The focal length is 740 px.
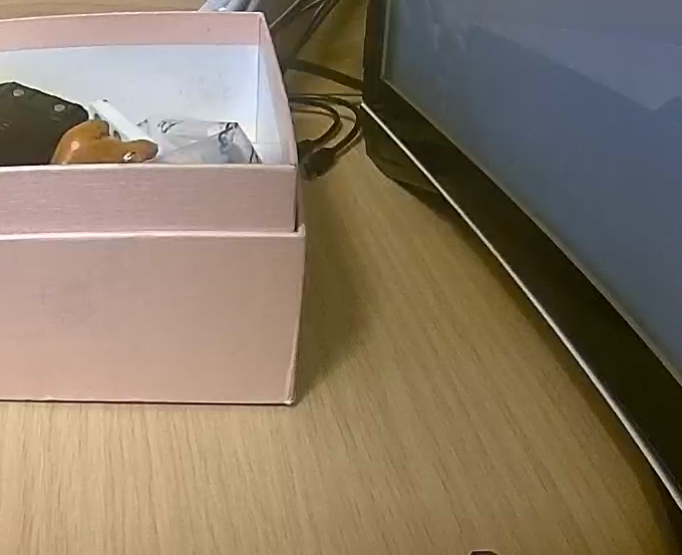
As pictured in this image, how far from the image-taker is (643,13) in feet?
0.551

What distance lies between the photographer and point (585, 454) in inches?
7.55

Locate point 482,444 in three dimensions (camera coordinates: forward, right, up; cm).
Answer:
(19.2, 3.7, -4.2)

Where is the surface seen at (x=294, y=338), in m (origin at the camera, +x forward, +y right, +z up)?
(0.188, -0.011, -0.015)

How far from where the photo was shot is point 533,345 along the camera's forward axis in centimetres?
23.3

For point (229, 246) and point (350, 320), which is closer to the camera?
point (229, 246)

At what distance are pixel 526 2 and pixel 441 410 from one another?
127mm

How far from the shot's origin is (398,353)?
8.80 inches

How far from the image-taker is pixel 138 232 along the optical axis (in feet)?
0.565

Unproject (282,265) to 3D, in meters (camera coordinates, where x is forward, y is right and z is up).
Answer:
(0.180, -0.014, 0.003)

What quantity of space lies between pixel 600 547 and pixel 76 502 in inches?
4.80

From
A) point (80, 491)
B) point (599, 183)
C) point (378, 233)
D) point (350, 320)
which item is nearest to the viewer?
point (80, 491)

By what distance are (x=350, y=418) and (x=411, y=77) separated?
7.28 inches

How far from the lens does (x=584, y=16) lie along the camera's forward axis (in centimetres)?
19.5

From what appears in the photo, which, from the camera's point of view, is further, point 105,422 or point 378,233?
point 378,233

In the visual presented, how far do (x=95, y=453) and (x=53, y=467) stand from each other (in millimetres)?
11

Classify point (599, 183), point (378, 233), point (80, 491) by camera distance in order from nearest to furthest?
point (80, 491) → point (599, 183) → point (378, 233)

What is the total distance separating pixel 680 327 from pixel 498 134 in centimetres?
10.9

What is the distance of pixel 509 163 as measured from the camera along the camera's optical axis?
246mm

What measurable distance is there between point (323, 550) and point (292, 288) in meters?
0.062

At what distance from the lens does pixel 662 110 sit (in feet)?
0.545

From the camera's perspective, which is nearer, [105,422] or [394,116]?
[105,422]

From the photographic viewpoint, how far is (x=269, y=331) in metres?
0.186
